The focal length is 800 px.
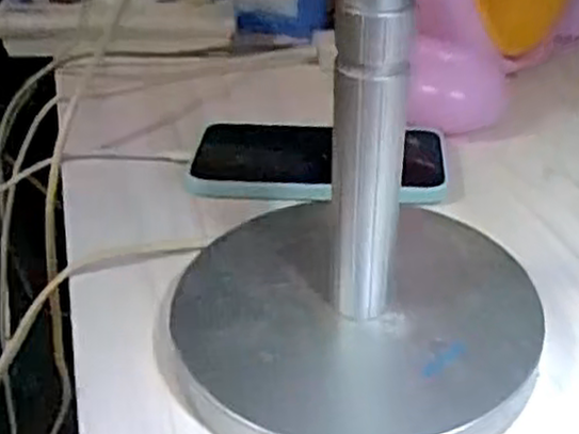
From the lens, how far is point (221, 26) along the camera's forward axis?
685 millimetres

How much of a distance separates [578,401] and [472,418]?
3.17 inches

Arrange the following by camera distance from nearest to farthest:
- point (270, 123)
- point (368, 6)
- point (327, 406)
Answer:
point (368, 6) → point (327, 406) → point (270, 123)

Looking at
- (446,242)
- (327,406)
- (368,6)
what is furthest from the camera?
(446,242)

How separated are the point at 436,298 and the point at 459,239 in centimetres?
5.4

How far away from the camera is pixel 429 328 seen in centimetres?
36.3

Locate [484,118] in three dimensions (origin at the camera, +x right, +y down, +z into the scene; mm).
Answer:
(140, -71, 563)

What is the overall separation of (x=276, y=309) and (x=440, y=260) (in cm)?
9.0

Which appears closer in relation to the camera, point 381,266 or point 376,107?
point 376,107

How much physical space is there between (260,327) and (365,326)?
0.159 feet

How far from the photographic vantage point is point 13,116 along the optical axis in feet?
2.26

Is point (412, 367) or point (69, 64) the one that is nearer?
point (412, 367)

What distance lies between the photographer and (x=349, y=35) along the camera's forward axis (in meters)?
0.30

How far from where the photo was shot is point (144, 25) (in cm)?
68.7

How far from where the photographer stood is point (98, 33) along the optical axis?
0.68m

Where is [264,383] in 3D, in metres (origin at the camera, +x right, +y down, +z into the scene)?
(-0.010, 0.071, 0.344)

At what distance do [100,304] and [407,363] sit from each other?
165 millimetres

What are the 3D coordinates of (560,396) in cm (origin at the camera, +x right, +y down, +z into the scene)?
(13.0, 8.6, 36.6)

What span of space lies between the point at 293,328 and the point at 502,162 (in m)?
0.23

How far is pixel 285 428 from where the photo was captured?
321 millimetres

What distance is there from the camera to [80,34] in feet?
2.23

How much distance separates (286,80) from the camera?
683 mm

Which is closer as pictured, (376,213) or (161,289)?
(376,213)
